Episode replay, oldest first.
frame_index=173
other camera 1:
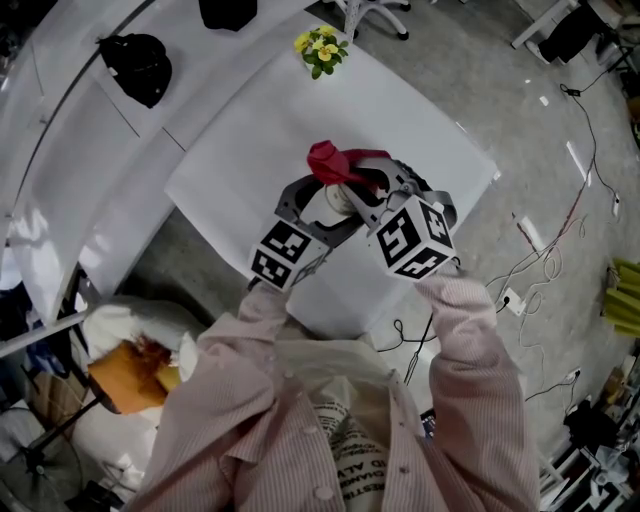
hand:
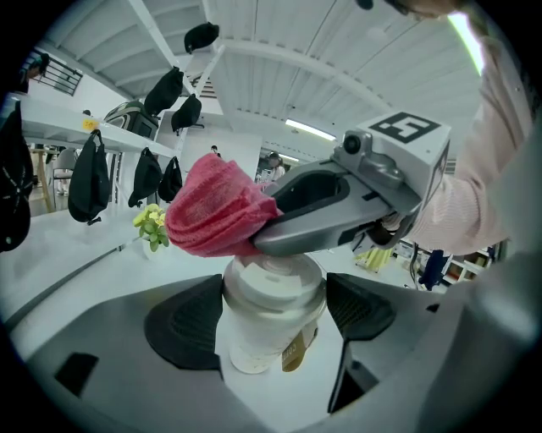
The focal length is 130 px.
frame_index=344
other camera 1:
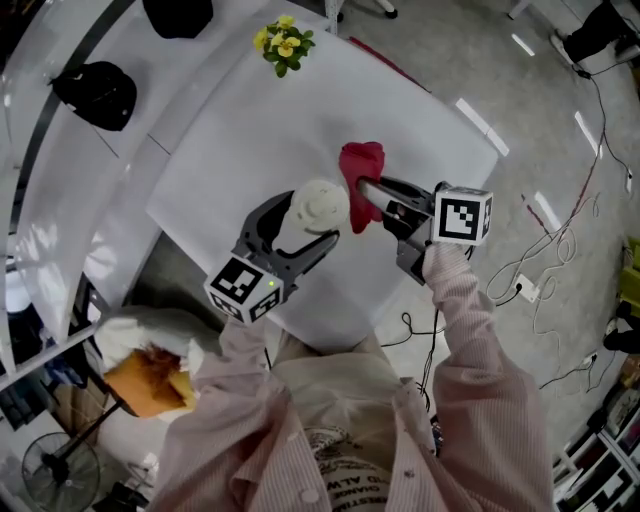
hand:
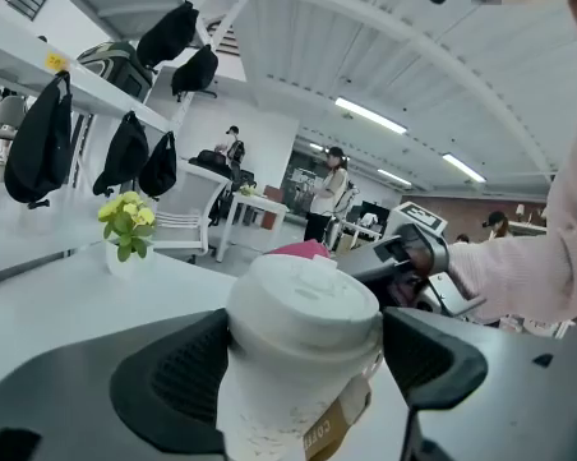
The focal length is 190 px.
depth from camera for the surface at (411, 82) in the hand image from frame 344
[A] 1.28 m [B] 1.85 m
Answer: B
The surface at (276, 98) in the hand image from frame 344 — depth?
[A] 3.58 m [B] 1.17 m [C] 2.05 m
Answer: A
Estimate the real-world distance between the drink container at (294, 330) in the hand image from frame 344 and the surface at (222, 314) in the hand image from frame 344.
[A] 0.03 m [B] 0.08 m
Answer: A
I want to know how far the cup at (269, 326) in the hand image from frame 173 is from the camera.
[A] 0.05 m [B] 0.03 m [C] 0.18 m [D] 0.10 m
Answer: A
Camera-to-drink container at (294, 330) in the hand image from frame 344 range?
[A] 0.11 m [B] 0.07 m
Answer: B
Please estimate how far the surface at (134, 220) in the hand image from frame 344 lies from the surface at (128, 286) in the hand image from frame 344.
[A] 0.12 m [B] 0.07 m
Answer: A
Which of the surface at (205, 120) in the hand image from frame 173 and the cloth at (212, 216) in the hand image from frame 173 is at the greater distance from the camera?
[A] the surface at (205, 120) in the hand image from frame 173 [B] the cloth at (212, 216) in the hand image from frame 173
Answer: A
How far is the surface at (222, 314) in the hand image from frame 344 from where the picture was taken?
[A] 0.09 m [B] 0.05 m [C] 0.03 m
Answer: A
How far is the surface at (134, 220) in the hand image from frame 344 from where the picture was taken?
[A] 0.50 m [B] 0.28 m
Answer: B
